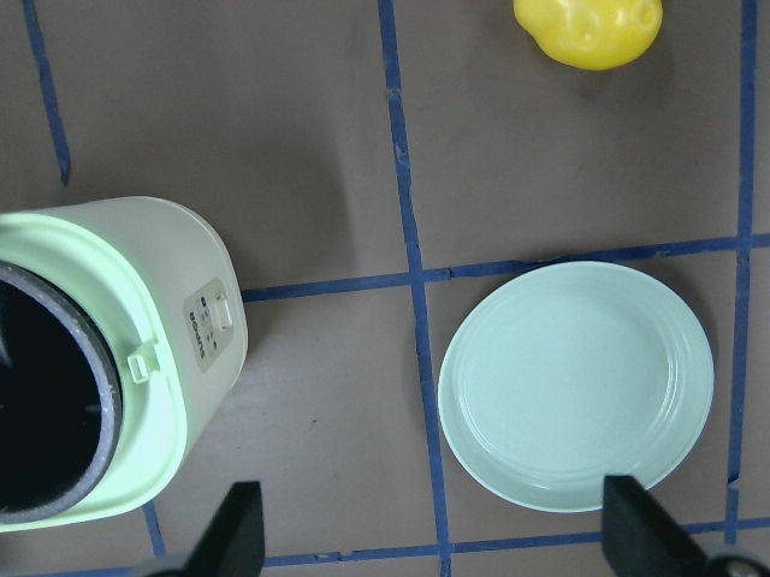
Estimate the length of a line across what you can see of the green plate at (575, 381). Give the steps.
Real size ~ 20.2 cm
Edges: (446, 438), (704, 333)
Size in the image = sqrt((704 - 446)**2 + (438 - 333)**2) = 279 px
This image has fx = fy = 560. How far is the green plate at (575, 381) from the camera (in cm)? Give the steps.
Depth = focal length * real size / size in the image = 560 * 20.2 / 279 = 40.5 cm
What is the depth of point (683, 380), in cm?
41.5
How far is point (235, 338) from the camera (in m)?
0.37
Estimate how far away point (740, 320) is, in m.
0.42
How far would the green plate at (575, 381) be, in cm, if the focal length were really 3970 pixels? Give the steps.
Depth = focal length * real size / size in the image = 3970 * 20.2 / 279 = 287.4 cm
